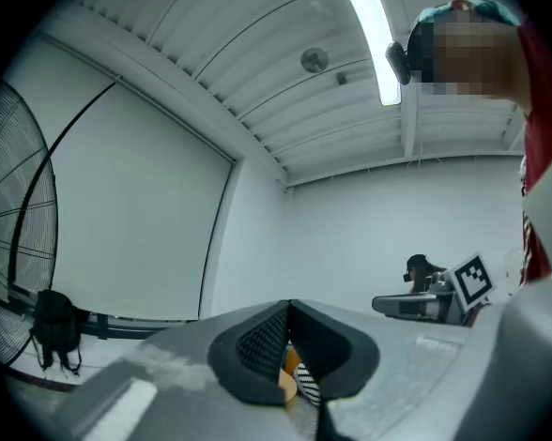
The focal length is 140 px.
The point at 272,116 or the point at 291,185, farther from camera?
point at 291,185

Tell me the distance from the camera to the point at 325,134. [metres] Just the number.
1.61

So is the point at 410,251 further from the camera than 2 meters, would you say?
No

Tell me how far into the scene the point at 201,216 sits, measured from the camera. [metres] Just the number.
1.40

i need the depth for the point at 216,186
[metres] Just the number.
1.61

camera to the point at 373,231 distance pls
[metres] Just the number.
1.53

